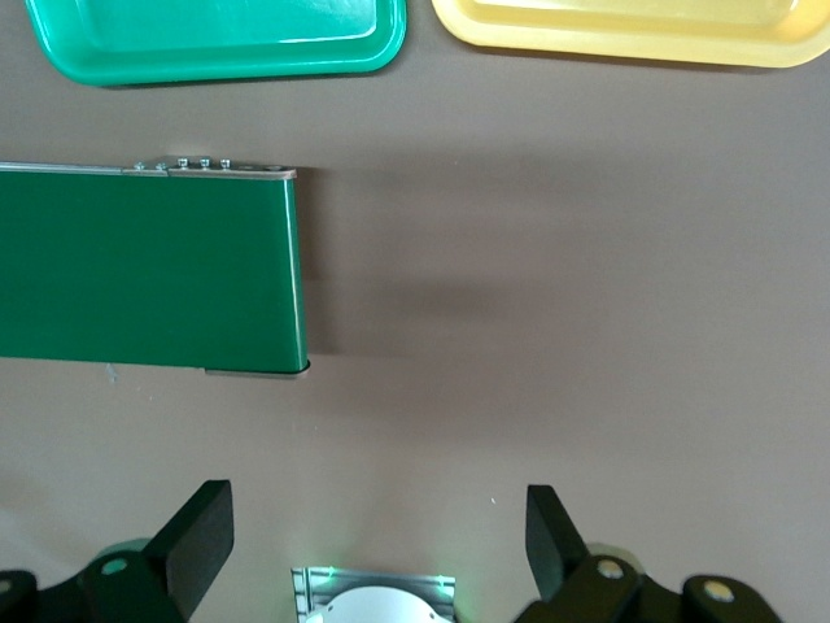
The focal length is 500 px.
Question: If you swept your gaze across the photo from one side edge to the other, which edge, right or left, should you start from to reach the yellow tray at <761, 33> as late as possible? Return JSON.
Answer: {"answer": "left"}

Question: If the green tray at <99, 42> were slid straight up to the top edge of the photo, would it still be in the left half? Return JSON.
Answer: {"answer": "yes"}

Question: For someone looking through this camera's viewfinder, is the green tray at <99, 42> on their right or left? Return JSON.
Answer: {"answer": "left"}

